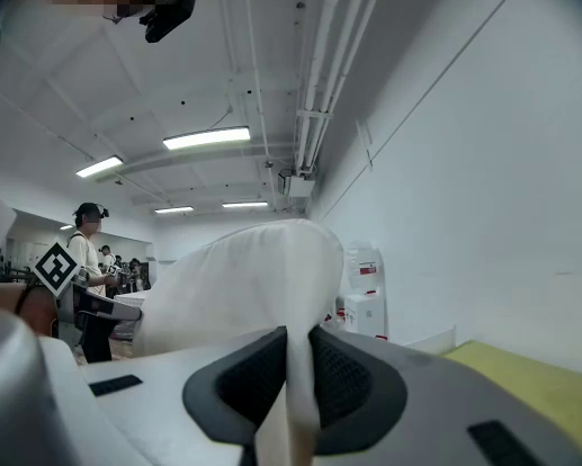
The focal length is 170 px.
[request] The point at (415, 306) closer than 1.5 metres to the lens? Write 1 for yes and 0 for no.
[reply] 1
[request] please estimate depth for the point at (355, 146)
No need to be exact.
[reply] 1.9 metres
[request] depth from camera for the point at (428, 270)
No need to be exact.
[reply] 0.9 metres
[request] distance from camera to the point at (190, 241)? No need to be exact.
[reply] 5.6 metres
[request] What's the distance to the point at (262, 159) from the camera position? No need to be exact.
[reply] 3.7 metres
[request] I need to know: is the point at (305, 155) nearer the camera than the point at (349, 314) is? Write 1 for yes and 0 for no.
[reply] 0
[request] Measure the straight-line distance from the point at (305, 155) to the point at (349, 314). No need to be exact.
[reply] 2.5 metres
